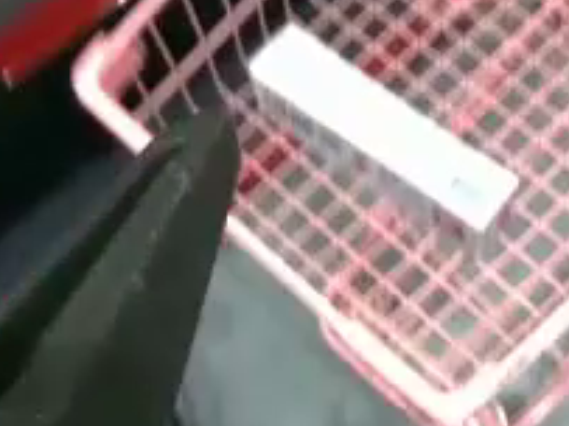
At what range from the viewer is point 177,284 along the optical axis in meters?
0.113

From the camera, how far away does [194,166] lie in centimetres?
12.1

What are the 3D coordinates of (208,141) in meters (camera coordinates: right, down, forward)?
(-0.010, -0.009, 0.126)

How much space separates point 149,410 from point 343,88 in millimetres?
527

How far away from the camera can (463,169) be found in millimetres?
589

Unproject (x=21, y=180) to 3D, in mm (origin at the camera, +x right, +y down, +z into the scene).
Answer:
(-329, -43, 1290)

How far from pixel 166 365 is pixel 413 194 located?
49.5cm

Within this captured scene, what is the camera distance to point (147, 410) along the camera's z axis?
0.106 meters

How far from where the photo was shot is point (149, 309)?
0.106 m

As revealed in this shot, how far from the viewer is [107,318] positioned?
0.098m

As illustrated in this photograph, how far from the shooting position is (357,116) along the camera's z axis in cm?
61.4

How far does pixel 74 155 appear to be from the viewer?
1.282 meters

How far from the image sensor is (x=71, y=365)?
92 mm

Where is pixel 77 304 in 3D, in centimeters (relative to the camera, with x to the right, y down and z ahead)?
(-2.0, 0.9, 10.0)

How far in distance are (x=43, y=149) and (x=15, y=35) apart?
0.405 m
